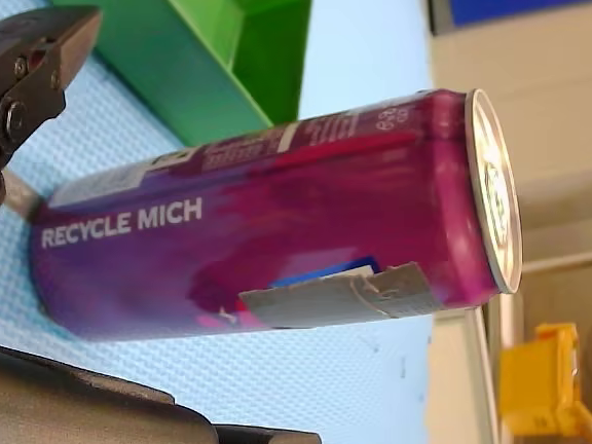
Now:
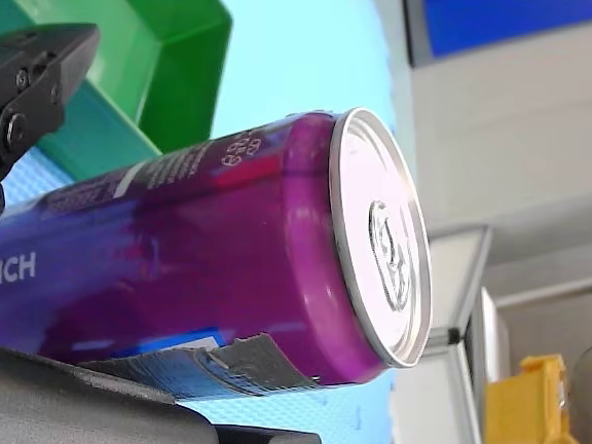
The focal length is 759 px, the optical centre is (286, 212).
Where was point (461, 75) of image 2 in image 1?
[483, 45]
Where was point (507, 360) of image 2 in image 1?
[521, 327]
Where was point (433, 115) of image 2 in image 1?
[454, 83]
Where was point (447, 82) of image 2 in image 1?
[469, 52]
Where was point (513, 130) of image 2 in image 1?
[532, 100]
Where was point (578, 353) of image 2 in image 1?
[591, 322]
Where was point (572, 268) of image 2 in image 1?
[587, 239]
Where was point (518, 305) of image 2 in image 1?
[534, 273]
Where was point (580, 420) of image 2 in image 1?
[591, 390]
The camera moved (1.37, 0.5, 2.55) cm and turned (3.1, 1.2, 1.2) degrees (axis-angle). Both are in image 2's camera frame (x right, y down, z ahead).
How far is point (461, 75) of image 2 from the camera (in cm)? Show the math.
Same point in image 1: (483, 45)
Lens distortion: too large to triangulate
Estimated depth ≈ 168.0 cm
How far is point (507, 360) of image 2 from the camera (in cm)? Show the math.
Same point in image 1: (521, 327)
Lens distortion: too large to triangulate
Estimated depth ≈ 149.4 cm
